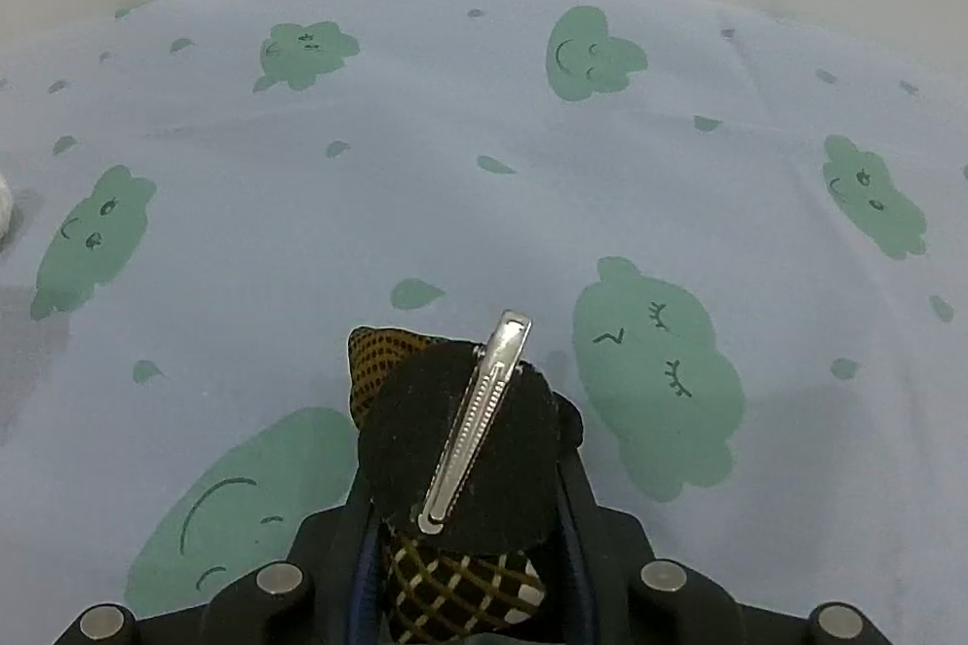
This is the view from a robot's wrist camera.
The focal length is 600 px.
Would the dark hair bow be too wide for fingers opened to 20 millimetres? Write 1 for yes and 0 for no.
Answer:
1
In camera-relative terms, what left/right, up/down and forward/back movement carries the silver metal clip @ (480, 425) to the position of the dark hair bow @ (465, 478)? Use mm.
Answer:
Left 2 millimetres, down 8 millimetres and back 4 millimetres.
